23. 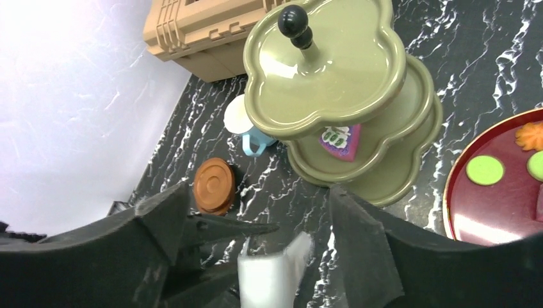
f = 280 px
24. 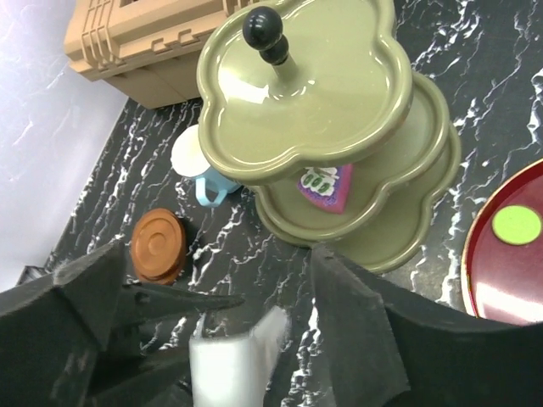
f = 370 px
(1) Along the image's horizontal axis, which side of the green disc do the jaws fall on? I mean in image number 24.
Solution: left
